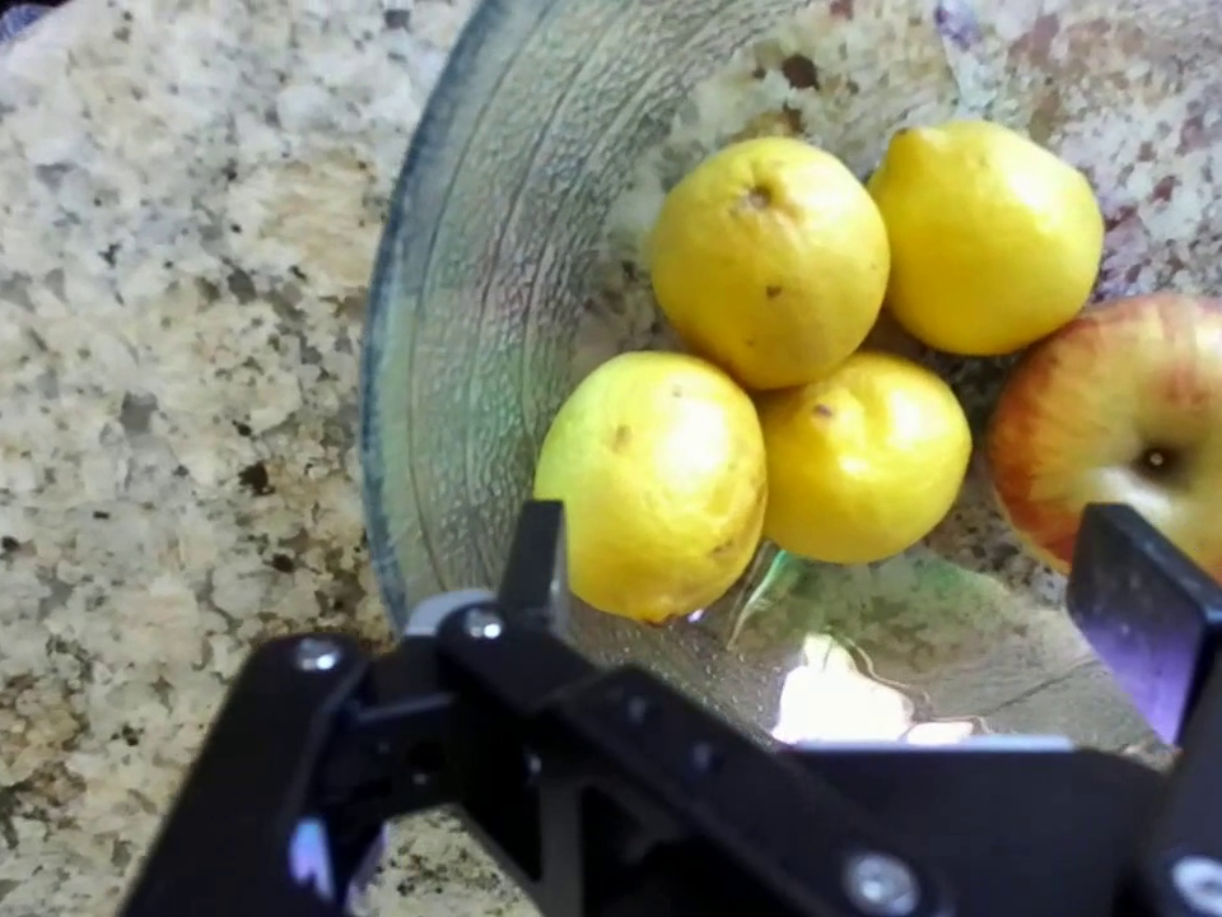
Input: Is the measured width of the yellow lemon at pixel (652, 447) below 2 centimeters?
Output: No
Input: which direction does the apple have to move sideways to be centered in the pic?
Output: left
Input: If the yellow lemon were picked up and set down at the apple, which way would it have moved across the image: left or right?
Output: right
